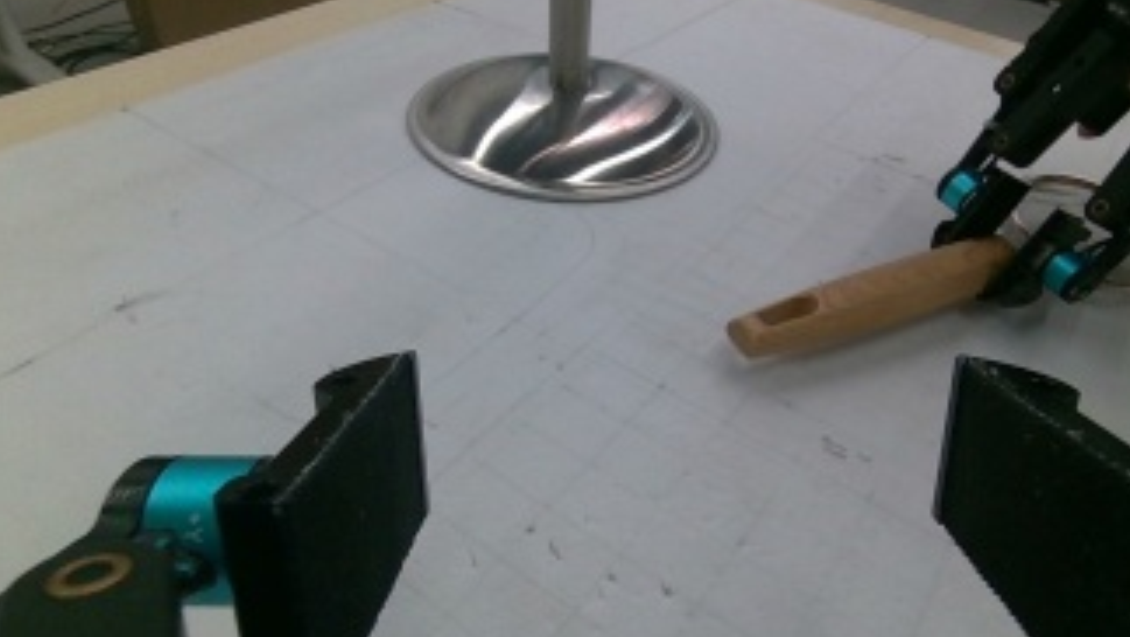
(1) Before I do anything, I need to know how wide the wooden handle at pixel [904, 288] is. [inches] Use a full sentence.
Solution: A gripper closing on the wooden handle at pixel [904, 288] needs an opening of about 0.8 inches.
